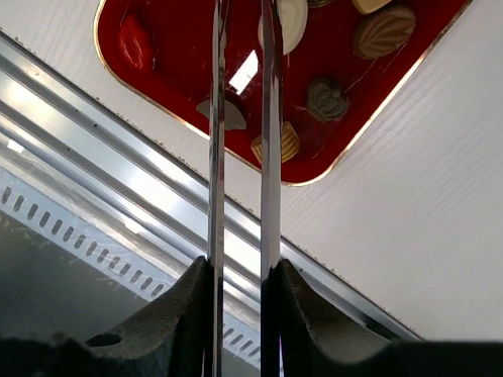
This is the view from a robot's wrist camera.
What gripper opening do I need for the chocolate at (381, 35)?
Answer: Best guess: 0.9 inches.
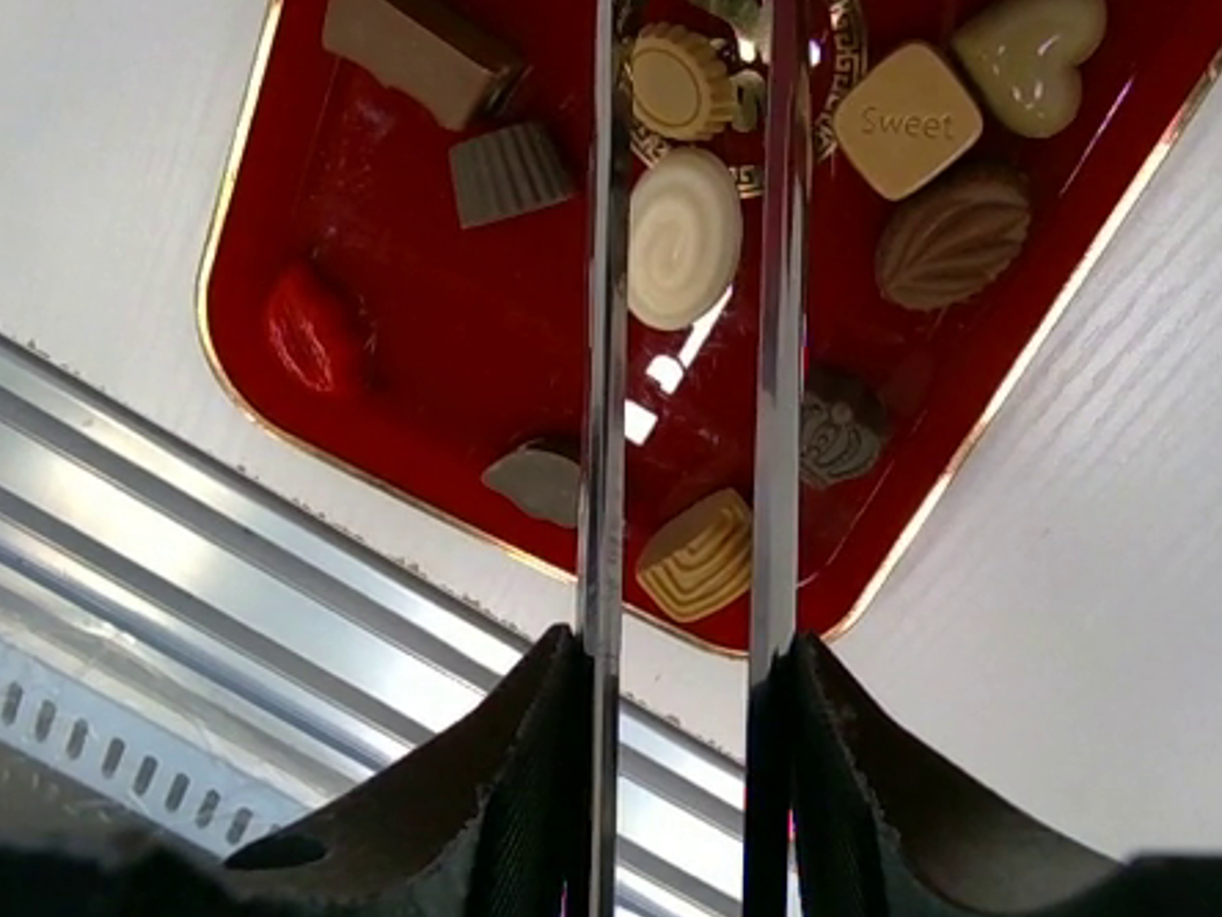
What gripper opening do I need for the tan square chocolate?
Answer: Best guess: 1.0 inches.
